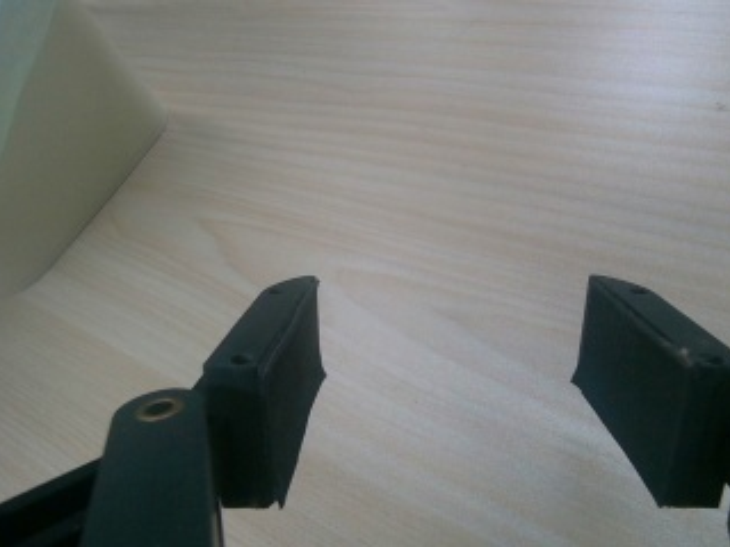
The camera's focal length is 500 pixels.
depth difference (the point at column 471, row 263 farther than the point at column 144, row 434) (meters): 0.122
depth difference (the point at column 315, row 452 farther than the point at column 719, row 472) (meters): 0.099
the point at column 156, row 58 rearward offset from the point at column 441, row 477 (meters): 0.207
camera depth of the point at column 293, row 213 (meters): 0.232
